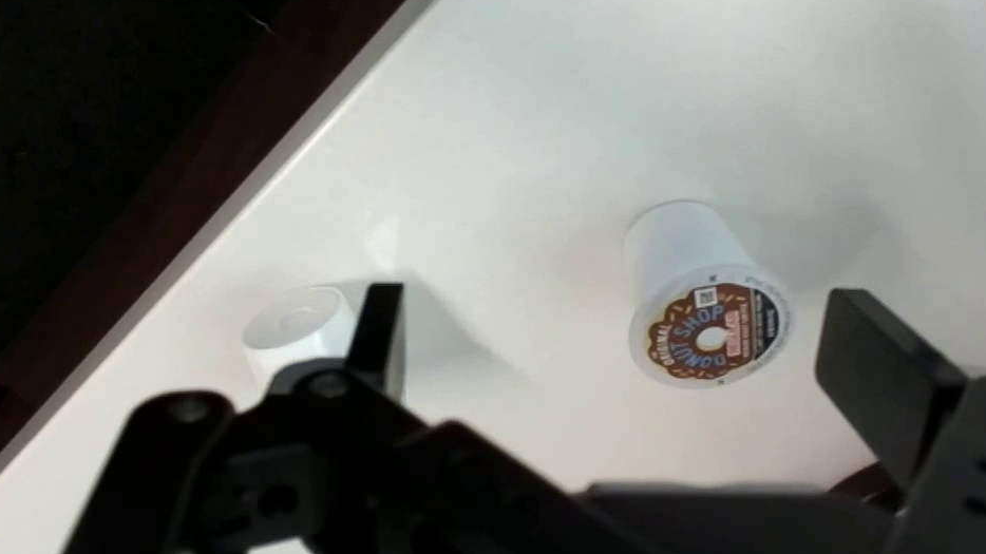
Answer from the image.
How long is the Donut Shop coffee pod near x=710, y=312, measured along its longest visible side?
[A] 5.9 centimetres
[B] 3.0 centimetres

A

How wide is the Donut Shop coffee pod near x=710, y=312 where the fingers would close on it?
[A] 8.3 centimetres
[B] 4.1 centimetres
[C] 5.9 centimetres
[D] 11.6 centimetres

B

